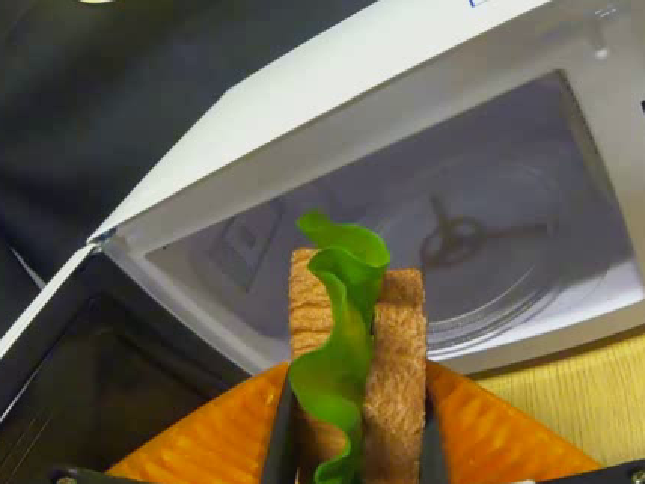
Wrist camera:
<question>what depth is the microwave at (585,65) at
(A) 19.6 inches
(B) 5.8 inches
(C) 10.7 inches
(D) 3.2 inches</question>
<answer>(B)</answer>
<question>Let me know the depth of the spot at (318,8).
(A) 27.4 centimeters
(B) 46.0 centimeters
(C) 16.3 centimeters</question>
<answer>(B)</answer>
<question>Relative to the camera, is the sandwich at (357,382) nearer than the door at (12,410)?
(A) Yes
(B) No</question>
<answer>(A)</answer>
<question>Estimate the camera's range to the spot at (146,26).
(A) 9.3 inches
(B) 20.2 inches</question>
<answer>(B)</answer>
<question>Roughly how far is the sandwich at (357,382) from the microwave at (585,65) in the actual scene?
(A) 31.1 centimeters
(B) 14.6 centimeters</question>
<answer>(B)</answer>
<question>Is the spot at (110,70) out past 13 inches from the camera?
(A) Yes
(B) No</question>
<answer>(A)</answer>
